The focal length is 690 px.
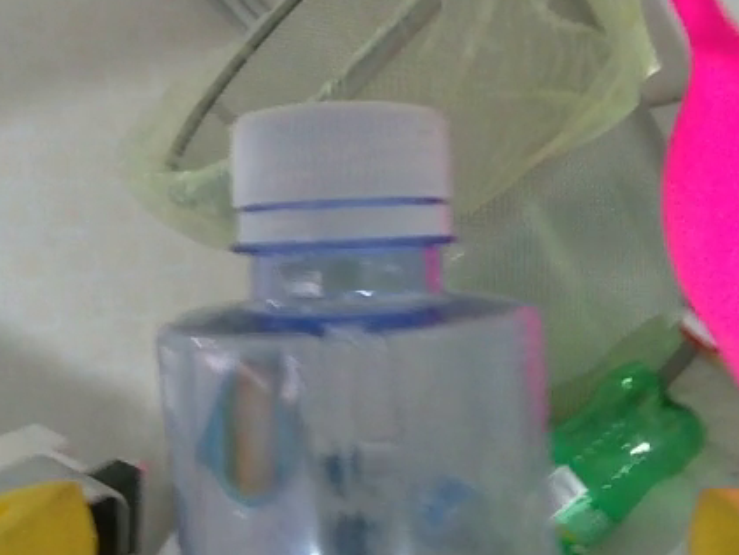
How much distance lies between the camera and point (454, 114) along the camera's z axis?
27.7 cm

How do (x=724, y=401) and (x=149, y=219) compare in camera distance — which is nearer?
(x=724, y=401)

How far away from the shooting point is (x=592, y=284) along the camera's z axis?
0.37m

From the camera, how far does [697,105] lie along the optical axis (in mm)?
171

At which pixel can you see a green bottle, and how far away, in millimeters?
[624,463], 359 millimeters

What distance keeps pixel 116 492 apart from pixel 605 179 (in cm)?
27.9

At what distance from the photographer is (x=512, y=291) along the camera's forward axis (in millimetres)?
361

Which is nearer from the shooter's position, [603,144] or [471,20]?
[471,20]

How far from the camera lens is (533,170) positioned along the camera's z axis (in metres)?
0.32

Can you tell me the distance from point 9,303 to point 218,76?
35.7 centimetres

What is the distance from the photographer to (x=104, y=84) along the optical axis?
0.73m

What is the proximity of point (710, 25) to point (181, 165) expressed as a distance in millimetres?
340

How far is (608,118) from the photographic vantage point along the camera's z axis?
1.080 feet

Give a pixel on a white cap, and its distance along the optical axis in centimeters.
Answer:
(342, 160), 9.8 centimeters

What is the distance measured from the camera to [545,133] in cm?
30.7

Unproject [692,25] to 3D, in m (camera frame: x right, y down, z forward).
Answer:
(0.077, -0.060, 0.159)

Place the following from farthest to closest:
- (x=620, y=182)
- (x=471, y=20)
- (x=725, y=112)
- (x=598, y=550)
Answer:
1. (x=598, y=550)
2. (x=620, y=182)
3. (x=471, y=20)
4. (x=725, y=112)

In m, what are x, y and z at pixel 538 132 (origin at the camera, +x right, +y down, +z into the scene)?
(0.076, -0.065, 0.304)

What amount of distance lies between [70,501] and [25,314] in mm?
677
